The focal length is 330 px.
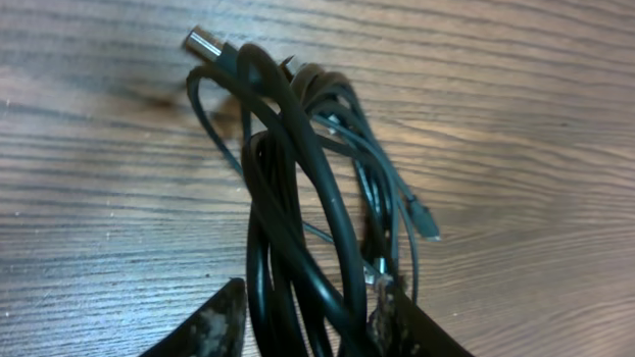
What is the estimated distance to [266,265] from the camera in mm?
93

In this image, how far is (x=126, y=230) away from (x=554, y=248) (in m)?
0.333

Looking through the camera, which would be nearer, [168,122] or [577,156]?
[168,122]

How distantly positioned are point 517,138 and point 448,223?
0.081m

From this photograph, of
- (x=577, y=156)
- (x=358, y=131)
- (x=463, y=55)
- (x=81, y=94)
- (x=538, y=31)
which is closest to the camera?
(x=81, y=94)

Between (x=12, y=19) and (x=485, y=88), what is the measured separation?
236 millimetres

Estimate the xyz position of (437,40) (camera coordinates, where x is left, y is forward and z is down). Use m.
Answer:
(-0.069, 0.190, -0.079)

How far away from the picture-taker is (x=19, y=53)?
0.118 m

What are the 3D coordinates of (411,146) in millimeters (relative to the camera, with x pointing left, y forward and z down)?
(-57, 200, -19)

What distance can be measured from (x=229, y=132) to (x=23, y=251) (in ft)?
0.312

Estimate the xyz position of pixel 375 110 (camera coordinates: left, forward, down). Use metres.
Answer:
(-0.032, 0.184, -0.037)

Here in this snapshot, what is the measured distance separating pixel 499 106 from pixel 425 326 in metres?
0.201

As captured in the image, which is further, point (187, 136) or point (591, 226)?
point (591, 226)

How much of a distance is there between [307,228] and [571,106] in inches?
9.04

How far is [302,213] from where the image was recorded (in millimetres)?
181

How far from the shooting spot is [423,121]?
0.199m

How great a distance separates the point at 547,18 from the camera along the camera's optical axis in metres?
0.222

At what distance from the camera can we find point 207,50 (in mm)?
142

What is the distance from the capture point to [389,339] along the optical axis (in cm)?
7.9

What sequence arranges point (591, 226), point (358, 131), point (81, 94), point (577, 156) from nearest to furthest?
point (81, 94)
point (358, 131)
point (577, 156)
point (591, 226)

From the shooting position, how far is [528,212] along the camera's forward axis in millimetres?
264

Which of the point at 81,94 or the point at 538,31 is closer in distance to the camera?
the point at 81,94

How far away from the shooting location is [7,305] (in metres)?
0.134
